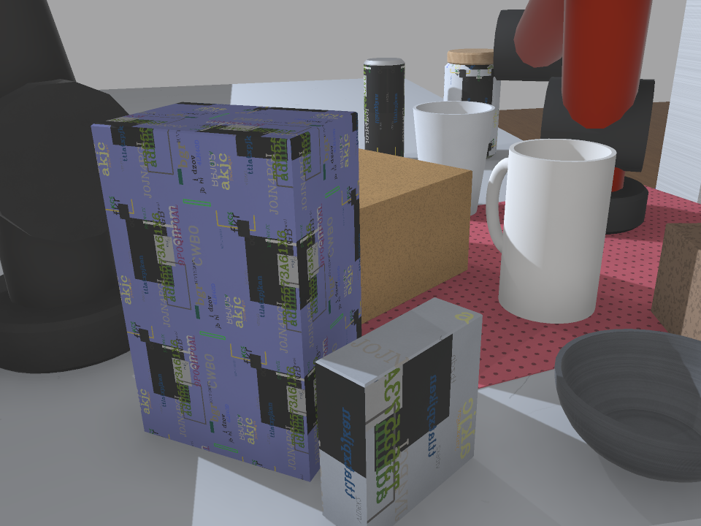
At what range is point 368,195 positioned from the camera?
17.82 inches

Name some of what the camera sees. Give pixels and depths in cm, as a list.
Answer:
- bowl (637, 397): 35.7 cm
- can (384, 105): 83.5 cm

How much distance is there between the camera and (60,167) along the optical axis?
376 mm

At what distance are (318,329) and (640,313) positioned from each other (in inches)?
10.95

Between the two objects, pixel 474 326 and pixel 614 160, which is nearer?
pixel 474 326

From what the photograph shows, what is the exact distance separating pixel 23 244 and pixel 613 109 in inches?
18.72

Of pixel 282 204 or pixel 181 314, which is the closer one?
pixel 282 204

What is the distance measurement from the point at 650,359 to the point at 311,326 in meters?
0.197

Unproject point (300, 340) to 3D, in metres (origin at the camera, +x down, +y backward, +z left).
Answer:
(0.033, -0.283, 0.022)

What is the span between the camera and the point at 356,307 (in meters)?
0.336

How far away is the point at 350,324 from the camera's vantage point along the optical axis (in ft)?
1.089

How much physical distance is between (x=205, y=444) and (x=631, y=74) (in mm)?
445

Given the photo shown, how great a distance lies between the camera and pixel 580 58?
531 mm

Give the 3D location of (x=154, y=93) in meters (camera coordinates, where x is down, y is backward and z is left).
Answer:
(-0.400, -1.542, 0.464)

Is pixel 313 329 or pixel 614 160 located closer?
pixel 313 329

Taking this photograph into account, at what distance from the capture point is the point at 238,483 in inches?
12.37

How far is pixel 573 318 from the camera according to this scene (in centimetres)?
45.3

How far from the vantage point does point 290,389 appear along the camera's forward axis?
29.6cm
